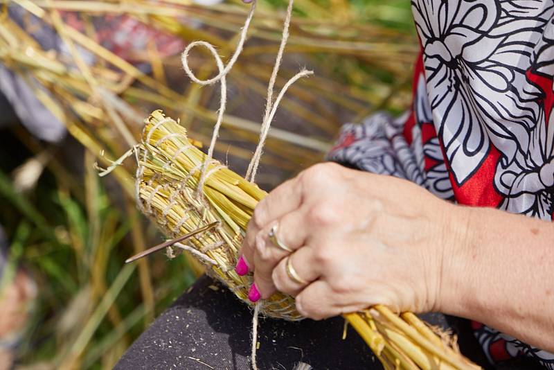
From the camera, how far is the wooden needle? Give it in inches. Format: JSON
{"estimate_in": 18.7}

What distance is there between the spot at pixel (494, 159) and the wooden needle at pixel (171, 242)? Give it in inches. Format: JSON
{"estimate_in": 7.0}

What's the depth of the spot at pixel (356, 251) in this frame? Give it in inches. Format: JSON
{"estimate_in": 16.3}

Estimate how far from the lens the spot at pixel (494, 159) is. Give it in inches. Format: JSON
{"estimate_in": 19.4}

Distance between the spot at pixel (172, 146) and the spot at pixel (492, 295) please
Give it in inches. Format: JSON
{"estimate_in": 6.9}

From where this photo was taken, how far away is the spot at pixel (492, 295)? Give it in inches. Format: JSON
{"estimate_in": 16.2}

